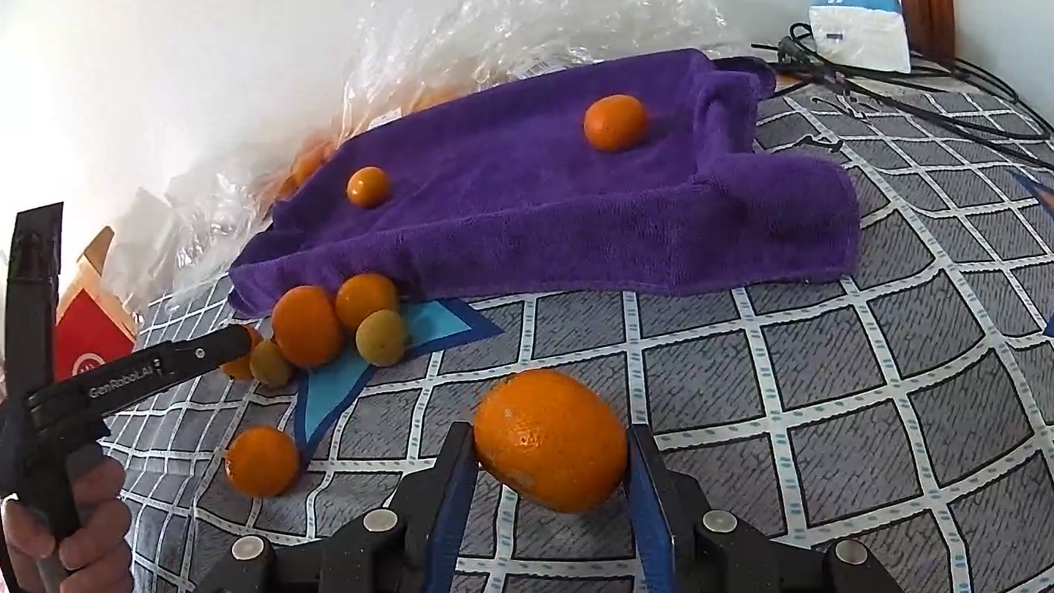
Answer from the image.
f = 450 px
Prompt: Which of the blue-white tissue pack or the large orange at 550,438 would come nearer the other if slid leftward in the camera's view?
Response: The blue-white tissue pack.

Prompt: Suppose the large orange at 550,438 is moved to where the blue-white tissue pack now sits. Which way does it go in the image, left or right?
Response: Right.

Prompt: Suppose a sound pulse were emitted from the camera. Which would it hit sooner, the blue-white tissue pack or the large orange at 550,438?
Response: The large orange.

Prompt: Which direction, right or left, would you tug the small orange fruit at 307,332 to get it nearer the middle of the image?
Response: Right.

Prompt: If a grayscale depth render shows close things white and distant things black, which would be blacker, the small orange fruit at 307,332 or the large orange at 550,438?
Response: The small orange fruit.

